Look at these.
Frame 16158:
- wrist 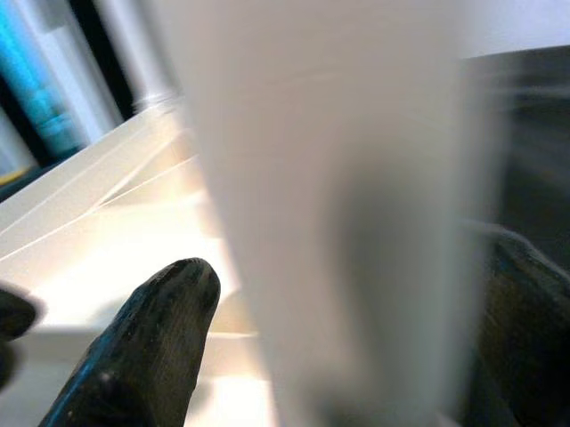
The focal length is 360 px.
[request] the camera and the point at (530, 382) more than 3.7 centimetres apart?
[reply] yep
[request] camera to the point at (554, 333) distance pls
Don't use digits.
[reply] six centimetres
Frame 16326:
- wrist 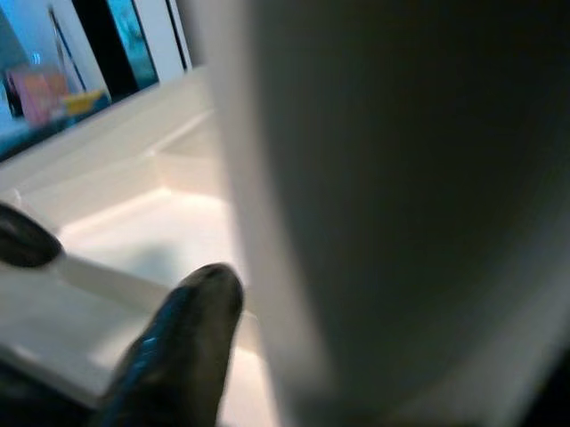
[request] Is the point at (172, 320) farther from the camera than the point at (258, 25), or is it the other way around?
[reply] the point at (258, 25)
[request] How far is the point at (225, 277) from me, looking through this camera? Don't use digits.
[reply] nine centimetres
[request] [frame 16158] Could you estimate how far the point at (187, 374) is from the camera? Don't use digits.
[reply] eight centimetres
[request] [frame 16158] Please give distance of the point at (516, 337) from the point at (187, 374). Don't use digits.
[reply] seven centimetres
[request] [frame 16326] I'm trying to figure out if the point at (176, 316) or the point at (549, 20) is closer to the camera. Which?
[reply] the point at (176, 316)
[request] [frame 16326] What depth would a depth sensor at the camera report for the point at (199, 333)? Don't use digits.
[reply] seven centimetres
